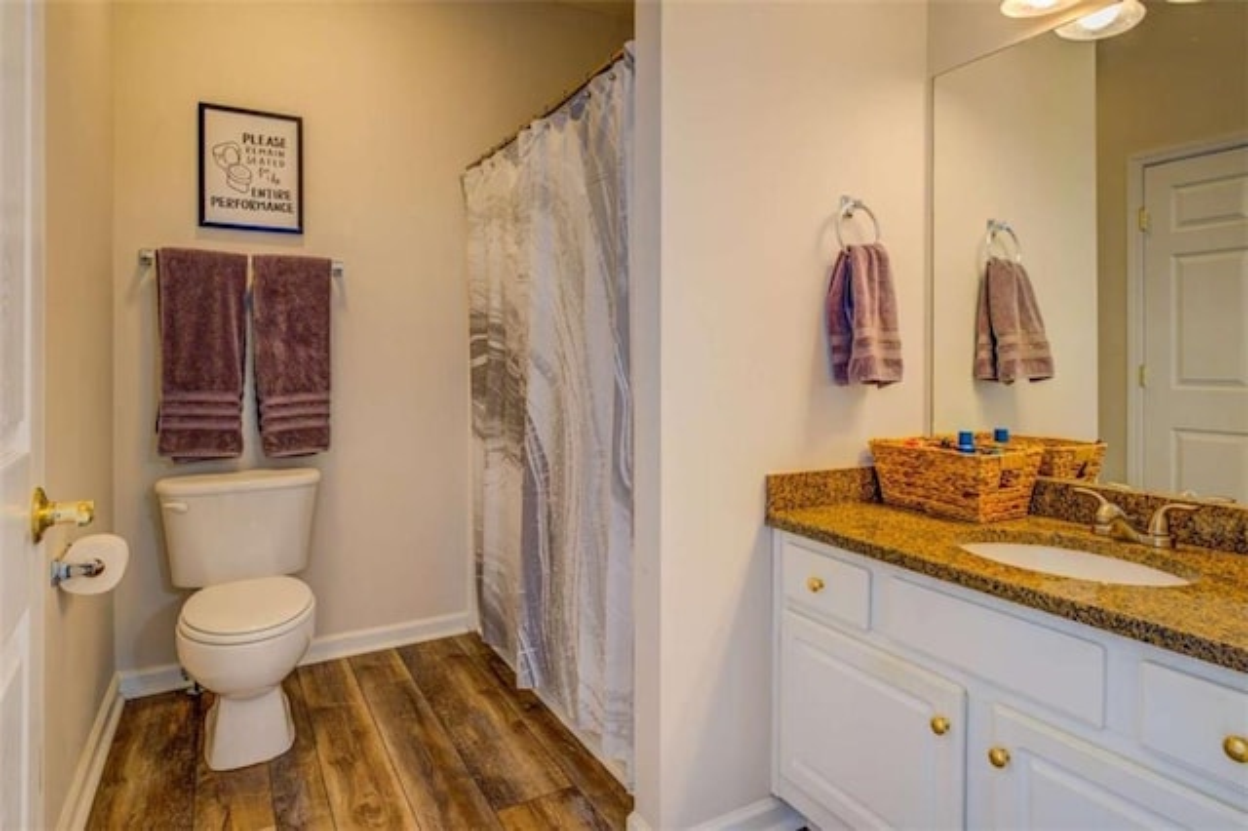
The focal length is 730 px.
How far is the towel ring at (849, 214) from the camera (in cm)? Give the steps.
Edge pixels: (845, 195), (845, 248)
Actual size ≈ 13.4 cm
Size in pixels = 248 - 195 = 53 px
Distance = focal length × actual size / size in pixels = 730 × 13.4 / 53 = 184.6 cm
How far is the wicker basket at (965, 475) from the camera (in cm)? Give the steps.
Edge pixels: (872, 467), (1036, 481)
Actual size ≈ 37.5 cm
Size in pixels = √((1036 - 872)² + (481 - 467)²) = 165 px
Distance = focal length × actual size / size in pixels = 730 × 37.5 / 165 = 165.9 cm
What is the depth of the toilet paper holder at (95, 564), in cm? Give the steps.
Edge pixels: (51, 564), (128, 564)
Actual size ≈ 11.7 cm
Size in pixels = 128 - 51 = 77 px
Distance = focal length × actual size / size in pixels = 730 × 11.7 / 77 = 110.9 cm
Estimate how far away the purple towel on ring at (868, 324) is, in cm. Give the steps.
Edge pixels: (853, 244), (869, 385)
Actual size ≈ 34.4 cm
Size in pixels = √((869 - 853)² + (385 - 244)²) = 142 px
Distance = focal length × actual size / size in pixels = 730 × 34.4 / 142 = 176.8 cm
